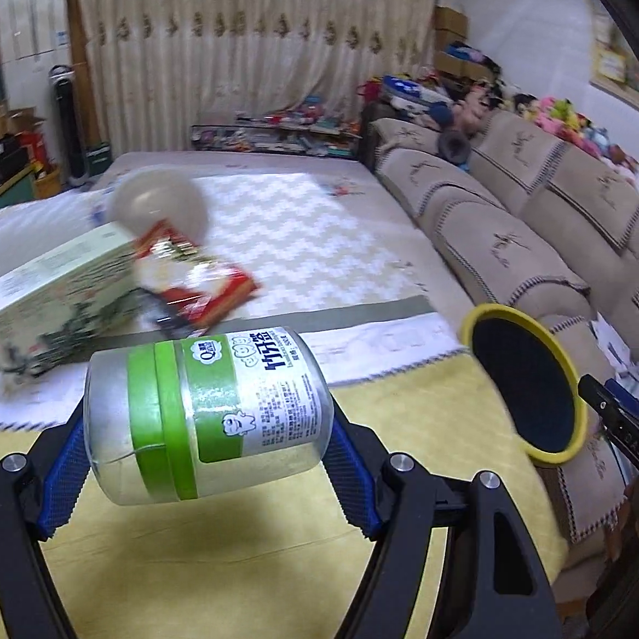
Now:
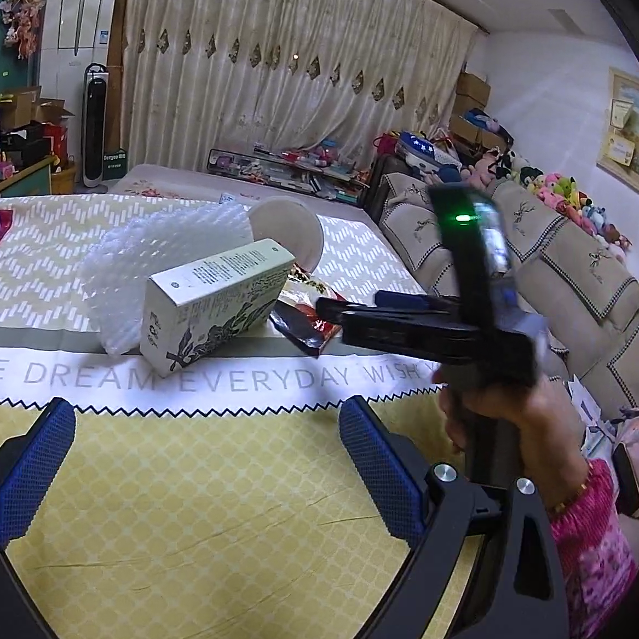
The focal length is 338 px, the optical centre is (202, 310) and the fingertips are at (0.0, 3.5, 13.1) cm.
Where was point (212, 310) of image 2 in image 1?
[22, 322]
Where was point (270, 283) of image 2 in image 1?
[105, 275]
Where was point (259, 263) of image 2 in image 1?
[80, 257]
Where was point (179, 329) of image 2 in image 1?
out of view
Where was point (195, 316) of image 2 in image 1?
[3, 331]
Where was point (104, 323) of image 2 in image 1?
out of view
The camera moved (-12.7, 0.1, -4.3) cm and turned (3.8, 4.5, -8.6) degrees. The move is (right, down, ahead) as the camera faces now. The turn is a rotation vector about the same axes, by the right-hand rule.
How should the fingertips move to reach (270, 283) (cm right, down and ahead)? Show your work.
In image 1: (105, 275)
Lens distortion: small
With the camera's turn undone = (105, 275) rotated by (-3.8, -4.5, 8.6) degrees = (81, 280)
Shift in x = 81 - 270 = -189 px
Pixels from centre = 81 - 202 = -121 px
Depth = (focal length * move right - pixels from centre * move ahead) / shift = (338 * (-12.7) - (-121) * (-4.3)) / (-189) = (-4292.6 - 520.3) / (-189) = -4812.9 / (-189) = 25.5 cm
Right of the camera = (x - centre x) * depth / focal length = (270 - 202) * 25.5 / 338 = 5.1 cm
Down from the camera = (y - centre y) * depth / focal length = (283 - 310) * 25.5 / 338 = -2.0 cm
Offset = (right, down, depth) - fingertips = (5.1, -2.0, 25.5) - (0.0, 3.5, 13.1) = (5.1, -5.5, 12.4) cm
If I closed now, would that point be between the fingertips? no
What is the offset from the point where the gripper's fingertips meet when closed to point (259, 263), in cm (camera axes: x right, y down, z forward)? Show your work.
In image 1: (80, 257)
Lens distortion: small
With the camera's turn undone = (80, 257) rotated by (-3.8, -4.5, 8.6) degrees = (59, 258)
Shift in x = 59 - 259 = -200 px
Pixels from centre = 59 - 202 = -143 px
Depth = (focal length * move right - pixels from centre * move ahead) / shift = (338 * (-12.7) - (-143) * (-4.3)) / (-200) = (-4292.6 - 614.9) / (-200) = -4907.5 / (-200) = 24.5 cm
Right of the camera = (x - centre x) * depth / focal length = (259 - 202) * 24.5 / 338 = 4.1 cm
Down from the camera = (y - centre y) * depth / focal length = (263 - 310) * 24.5 / 338 = -3.4 cm
Offset = (right, down, depth) - fingertips = (4.1, -3.4, 24.5) - (0.0, 3.5, 13.1) = (4.1, -6.9, 11.4) cm
If I closed now, would that point be between the fingertips? no
